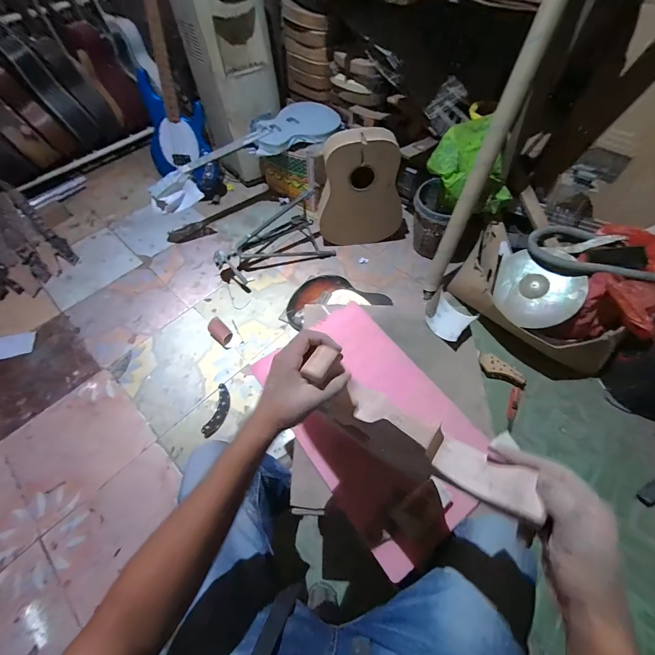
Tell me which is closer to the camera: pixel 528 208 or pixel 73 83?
pixel 528 208

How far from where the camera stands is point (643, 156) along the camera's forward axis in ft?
3.774

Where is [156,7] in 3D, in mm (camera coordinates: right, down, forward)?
(-664, -1240, 1228)

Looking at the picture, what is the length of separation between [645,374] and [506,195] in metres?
0.752

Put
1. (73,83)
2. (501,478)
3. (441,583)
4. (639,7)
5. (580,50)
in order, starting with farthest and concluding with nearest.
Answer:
1. (73,83)
2. (580,50)
3. (639,7)
4. (441,583)
5. (501,478)

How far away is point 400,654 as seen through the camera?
1.399 ft

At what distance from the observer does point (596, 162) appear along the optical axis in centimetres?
124.8

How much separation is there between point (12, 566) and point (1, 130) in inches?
76.26

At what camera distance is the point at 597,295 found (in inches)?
41.16

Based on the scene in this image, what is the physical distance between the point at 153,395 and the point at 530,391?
138.4cm

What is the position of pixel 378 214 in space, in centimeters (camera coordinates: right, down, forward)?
(22.8, -50.3, 140.6)

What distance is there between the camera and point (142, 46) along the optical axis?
1.825 meters

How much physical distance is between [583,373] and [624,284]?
1.090ft

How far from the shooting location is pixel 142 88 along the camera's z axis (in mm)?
1466

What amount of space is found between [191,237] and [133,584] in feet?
5.180

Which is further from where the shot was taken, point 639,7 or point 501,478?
point 639,7

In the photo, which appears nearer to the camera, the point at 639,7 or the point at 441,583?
the point at 441,583

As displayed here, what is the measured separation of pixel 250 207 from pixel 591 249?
5.040 ft

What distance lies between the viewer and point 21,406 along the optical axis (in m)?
1.201

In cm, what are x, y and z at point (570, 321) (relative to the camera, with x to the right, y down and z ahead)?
(81.9, -2.1, 106.7)

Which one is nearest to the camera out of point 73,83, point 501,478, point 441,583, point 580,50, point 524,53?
point 501,478

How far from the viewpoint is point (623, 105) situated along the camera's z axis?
113.3 cm

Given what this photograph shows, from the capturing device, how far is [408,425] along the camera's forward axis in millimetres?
348
